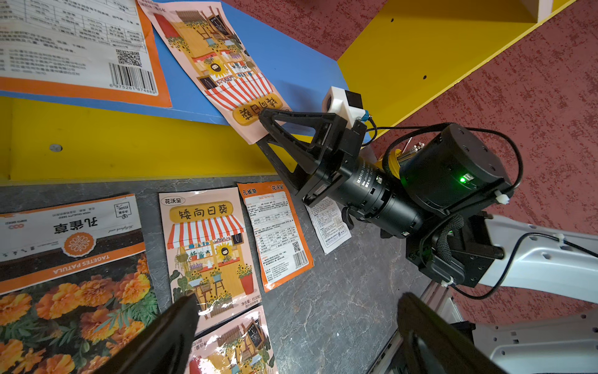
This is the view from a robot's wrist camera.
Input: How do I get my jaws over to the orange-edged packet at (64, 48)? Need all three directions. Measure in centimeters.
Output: Left 17.1 centimetres, then up 10.3 centimetres, then forward 11.9 centimetres
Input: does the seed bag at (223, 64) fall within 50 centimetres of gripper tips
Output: Yes
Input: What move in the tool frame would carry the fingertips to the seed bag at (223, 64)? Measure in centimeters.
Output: Left 8.8 centimetres, then up 9.5 centimetres, then forward 22.4 centimetres
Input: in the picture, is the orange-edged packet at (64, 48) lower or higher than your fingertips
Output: Higher
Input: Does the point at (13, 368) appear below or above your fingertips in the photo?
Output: Below
